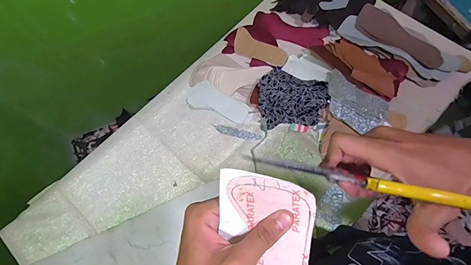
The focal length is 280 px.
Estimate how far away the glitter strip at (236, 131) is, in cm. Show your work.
Endpoints: (211, 124), (261, 138)
True size ≈ 13.9 cm
Size in the image = √((261 - 211)² + (138 - 124)²) = 52 px
Depth = focal length × true size / size in the image = 280 × 13.9 / 52 = 74.8 cm
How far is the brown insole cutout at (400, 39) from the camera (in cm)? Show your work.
Endpoints: (358, 15), (443, 59)
True size ≈ 27.2 cm
Size in the image = √((443 - 358)² + (59 - 15)²) = 96 px
Depth = focal length × true size / size in the image = 280 × 27.2 / 96 = 79.3 cm
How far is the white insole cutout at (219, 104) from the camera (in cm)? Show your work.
Endpoints: (190, 89), (247, 122)
True size ≈ 17.9 cm
Size in the image = √((247 - 190)² + (122 - 89)²) = 66 px
Depth = focal length × true size / size in the image = 280 × 17.9 / 66 = 75.9 cm
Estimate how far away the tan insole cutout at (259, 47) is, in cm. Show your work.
Endpoints: (235, 36), (284, 64)
True size ≈ 16.5 cm
Size in the image = √((284 - 235)² + (64 - 36)²) = 56 px
Depth = focal length × true size / size in the image = 280 × 16.5 / 56 = 82.5 cm
